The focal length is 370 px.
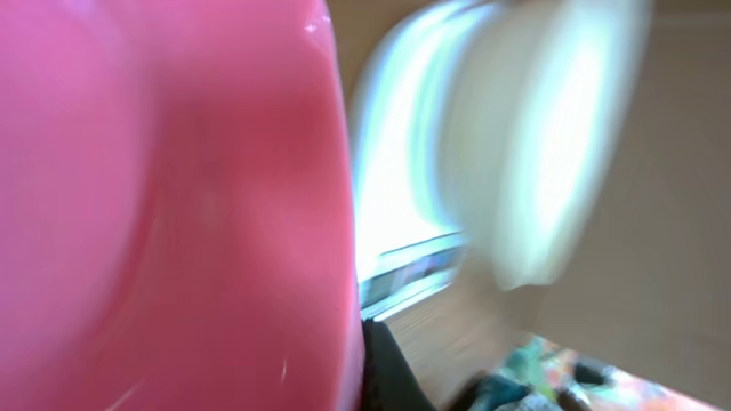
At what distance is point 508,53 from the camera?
190 millimetres

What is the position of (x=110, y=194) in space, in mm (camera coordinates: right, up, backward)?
(-83, 4, -119)

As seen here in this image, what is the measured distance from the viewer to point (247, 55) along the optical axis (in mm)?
141

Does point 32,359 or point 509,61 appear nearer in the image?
point 32,359

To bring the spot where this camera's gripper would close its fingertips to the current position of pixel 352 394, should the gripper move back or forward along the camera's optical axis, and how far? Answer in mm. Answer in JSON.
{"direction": "back", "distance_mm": 33}

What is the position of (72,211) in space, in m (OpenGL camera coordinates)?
(-0.090, -0.002, -0.112)

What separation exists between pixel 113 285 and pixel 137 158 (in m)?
0.045

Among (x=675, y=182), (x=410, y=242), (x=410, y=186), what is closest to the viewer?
(x=410, y=186)

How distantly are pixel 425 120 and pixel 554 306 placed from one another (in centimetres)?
90.0

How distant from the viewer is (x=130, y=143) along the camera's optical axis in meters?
0.121

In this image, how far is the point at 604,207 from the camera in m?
0.815

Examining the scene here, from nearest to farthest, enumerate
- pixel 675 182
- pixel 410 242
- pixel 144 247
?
pixel 144 247, pixel 410 242, pixel 675 182

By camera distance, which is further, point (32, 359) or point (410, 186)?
point (410, 186)

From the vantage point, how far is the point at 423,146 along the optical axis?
218 millimetres

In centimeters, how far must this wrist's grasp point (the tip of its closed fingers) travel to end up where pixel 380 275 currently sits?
14.3

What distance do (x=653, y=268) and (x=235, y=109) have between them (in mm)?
931

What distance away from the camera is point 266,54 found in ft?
0.481

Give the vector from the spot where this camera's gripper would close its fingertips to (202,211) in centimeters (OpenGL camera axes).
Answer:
(-6.3, 3.2, -5.0)

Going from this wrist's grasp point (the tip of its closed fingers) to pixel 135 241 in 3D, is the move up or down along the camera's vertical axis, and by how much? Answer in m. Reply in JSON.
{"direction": "up", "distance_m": 0.021}

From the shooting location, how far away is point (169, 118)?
0.128 m

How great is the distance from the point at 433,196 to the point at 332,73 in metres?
0.103

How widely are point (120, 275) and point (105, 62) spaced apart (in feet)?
0.231

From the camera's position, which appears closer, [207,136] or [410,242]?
[207,136]

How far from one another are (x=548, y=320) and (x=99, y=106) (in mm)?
1058

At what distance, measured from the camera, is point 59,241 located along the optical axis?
4.40 inches

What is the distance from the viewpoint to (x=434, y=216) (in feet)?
0.839

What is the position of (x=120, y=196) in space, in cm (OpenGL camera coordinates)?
(-8.2, 0.3, -12.2)
